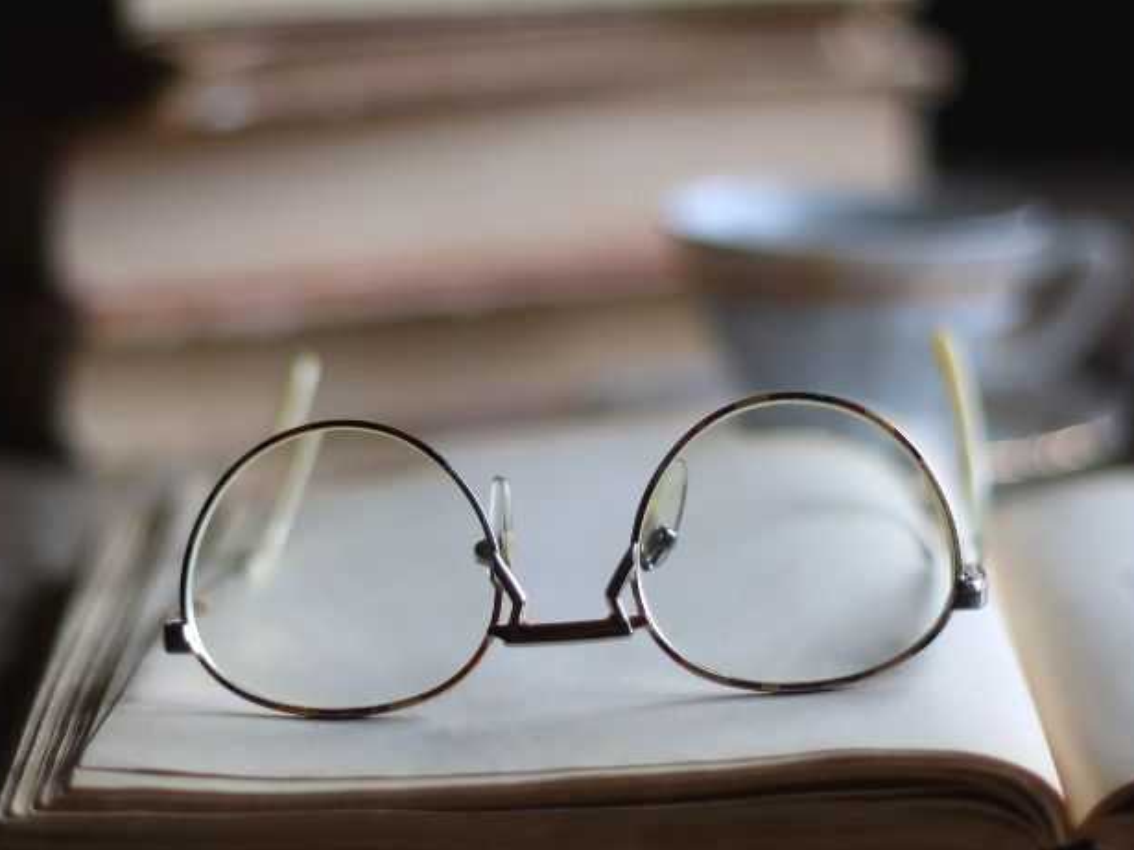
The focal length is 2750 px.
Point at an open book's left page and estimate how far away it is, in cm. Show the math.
Pixel: (574, 683)
Opposite edges: (109, 712), (1016, 668)
Span in the image = sqrt((1016 - 109)^2 + (712 - 668)^2) = 908 px
Real span: about 13.5 cm
Distance = focal length * real span / span in the image = 2750 * 13.5 / 908 = 40.9 cm
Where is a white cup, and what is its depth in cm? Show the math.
Pixel: (895, 284)
Opposite edges: (688, 270), (1116, 303)
Span in the image = sqrt((1116 - 688)^2 + (303 - 270)^2) = 429 px
Real span: about 9.2 cm
Distance = focal length * real span / span in the image = 2750 * 9.2 / 429 = 59.0 cm
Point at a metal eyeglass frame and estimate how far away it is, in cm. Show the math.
Pixel: (635, 552)
Opposite edges: (181, 568), (983, 502)
Span in the image = sqrt((983 - 181)^2 + (568 - 502)^2) = 805 px
Real span: about 12.7 cm
Distance = focal length * real span / span in the image = 2750 * 12.7 / 805 = 43.4 cm
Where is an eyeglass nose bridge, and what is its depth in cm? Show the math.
Pixel: (567, 629)
Opposite edges: (506, 598), (644, 616)
Span in the image = sqrt((644 - 506)^2 + (616 - 598)^2) = 139 px
Real span: about 2.1 cm
Distance = focal length * real span / span in the image = 2750 * 2.1 / 139 = 41.5 cm
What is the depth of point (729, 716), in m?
0.407
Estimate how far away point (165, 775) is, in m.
0.396
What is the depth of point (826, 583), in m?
0.440
